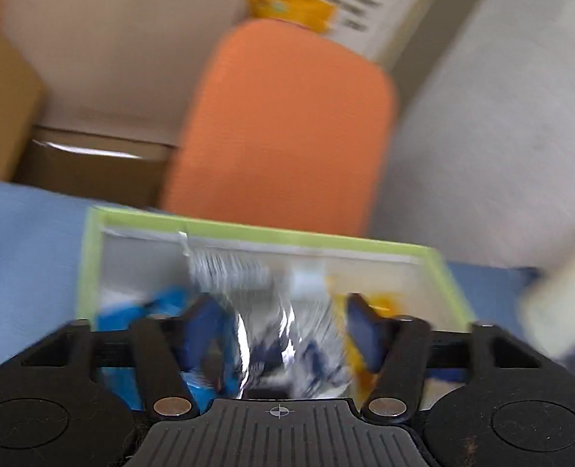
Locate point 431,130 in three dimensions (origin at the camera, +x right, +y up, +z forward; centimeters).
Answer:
(39.5, 27.8, 91.7)

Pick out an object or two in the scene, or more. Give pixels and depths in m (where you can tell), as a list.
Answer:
- open green box (256,229): 0.243 m
- silver foil snack packet (276,324)
- brown paper bag (120,31): 0.489 m
- orange chair (281,123): 0.571 m

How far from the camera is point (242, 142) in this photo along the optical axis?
562 mm

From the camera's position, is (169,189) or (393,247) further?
(169,189)

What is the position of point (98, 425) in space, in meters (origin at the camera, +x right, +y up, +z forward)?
(-0.034, -0.036, 0.053)

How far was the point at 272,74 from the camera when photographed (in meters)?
0.527

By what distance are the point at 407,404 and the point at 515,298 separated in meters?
0.594

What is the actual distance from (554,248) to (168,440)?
2.440ft

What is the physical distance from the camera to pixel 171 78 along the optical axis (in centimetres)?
58.4

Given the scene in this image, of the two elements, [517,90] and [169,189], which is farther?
[517,90]

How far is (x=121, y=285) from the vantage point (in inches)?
9.71

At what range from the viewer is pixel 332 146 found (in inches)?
24.50

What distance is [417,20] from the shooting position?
31.84 inches

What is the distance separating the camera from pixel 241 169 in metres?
0.582

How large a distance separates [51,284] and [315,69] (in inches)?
19.48

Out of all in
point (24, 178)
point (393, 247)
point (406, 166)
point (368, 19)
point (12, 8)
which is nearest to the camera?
point (393, 247)

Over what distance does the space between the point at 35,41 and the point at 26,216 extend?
1.334ft

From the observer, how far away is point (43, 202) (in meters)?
0.274
